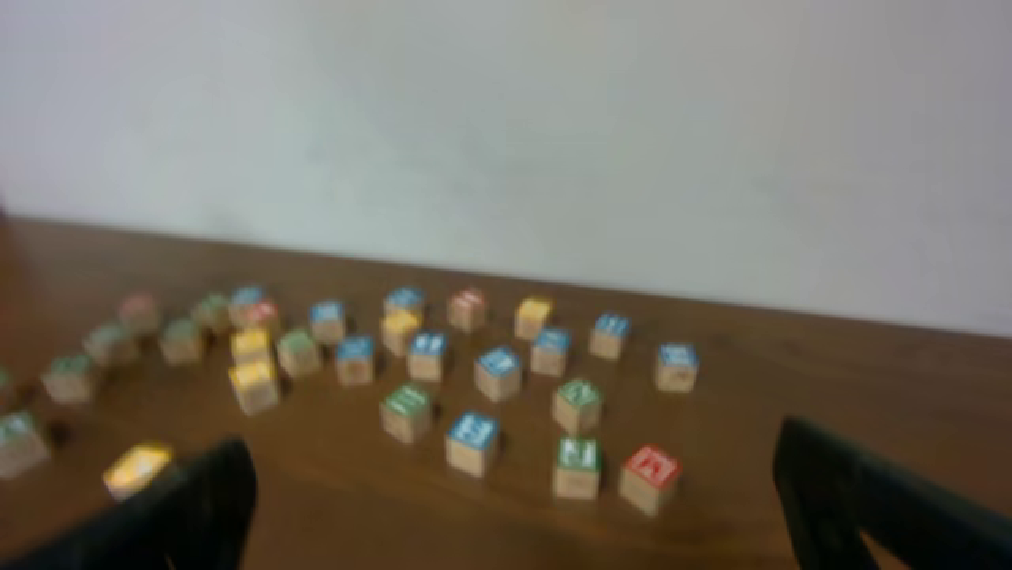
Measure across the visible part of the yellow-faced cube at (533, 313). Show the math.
Physical size ≈ 4.8 cm
Opposite edges: (521, 338), (541, 298)
Size in the image = √((541 - 521)² + (338 - 298)²) = 45 px
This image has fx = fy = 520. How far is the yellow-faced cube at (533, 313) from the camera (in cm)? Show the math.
Distance = focal length · physical size / size in the image = 520 · 4.8 / 45 = 55.5 cm
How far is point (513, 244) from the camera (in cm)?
65.2
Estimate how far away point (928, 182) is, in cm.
50.0
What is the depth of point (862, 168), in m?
0.510
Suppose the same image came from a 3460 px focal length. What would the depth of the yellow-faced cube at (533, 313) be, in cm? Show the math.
Distance = focal length · physical size / size in the image = 3460 · 4.8 / 45 = 369.1 cm
